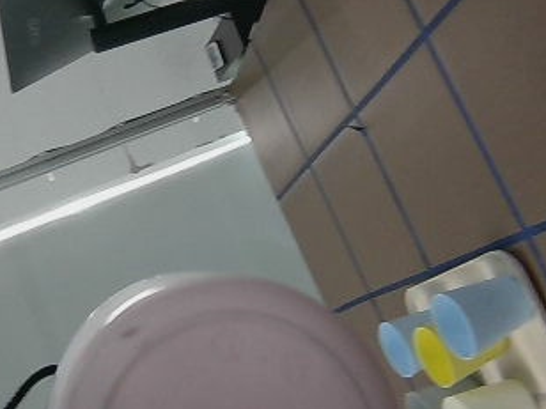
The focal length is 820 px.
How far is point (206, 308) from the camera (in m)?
0.145
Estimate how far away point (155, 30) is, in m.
1.362
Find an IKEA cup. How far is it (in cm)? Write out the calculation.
Position in the image: (479, 314)
Opposite edges: (440, 334), (523, 288)
Size in pixels = √((523 − 440)² + (334 − 288)²) = 95 px
Real size ≈ 10.2 cm
Distance from the camera = focal length × real size ÷ size in pixels = 820 × 10.2 ÷ 95 = 88.0 cm
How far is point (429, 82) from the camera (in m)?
0.915
